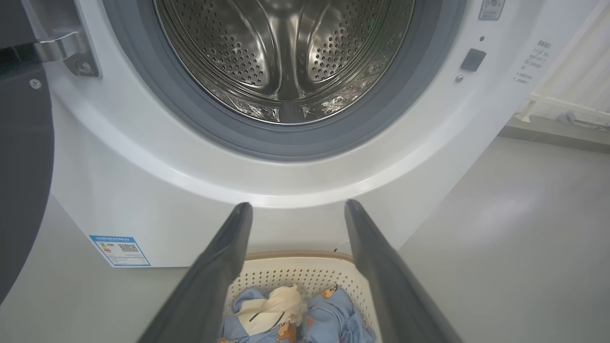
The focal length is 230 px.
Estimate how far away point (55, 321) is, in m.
0.352
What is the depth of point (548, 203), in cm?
84.2
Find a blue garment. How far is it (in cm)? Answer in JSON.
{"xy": [333, 324], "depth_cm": 33.9}
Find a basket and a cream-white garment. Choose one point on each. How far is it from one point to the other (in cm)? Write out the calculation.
Basket: pixel (310, 269), depth: about 41.2 cm
Cream-white garment: pixel (263, 313), depth: about 34.2 cm
Difference in the image plane: about 7.9 cm
Depth difference = 41.2 - 34.2 = 7.0 cm
Straight-line distance = sqrt(difference in the image plane^2 + depth difference^2) = sqrt(7.9^2 + 7.0^2) = 10.6 cm
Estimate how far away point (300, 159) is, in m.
0.310
